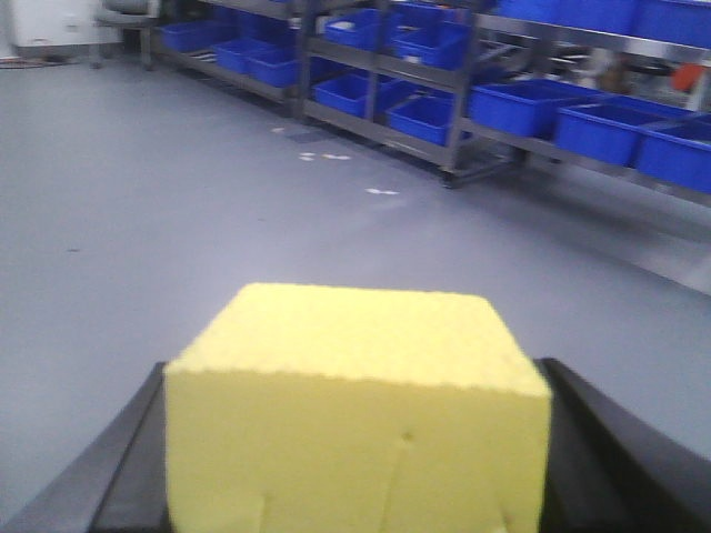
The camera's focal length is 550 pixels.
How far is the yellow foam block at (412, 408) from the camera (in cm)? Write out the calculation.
Actual size ~ 5.4 cm
Endpoints: (167, 408), (550, 408)
Size in the image = 550 - 167 = 383 px
Depth = focal length * actual size / size in the image = 550 * 5.4 / 383 = 7.8 cm
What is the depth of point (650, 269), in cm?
229.3
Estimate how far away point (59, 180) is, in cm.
266.3
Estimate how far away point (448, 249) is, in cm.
231.2
